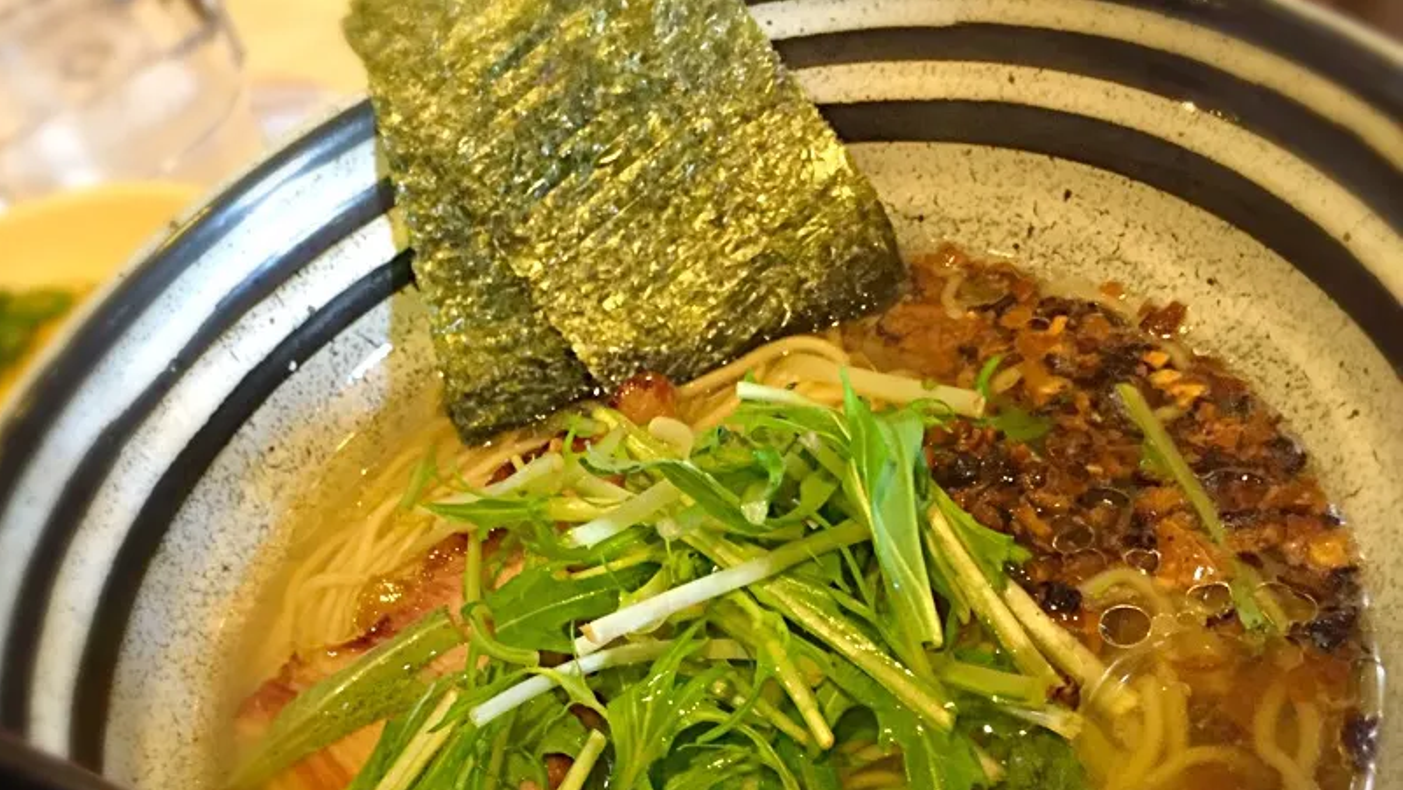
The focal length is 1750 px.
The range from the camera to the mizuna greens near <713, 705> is 19.6cm.
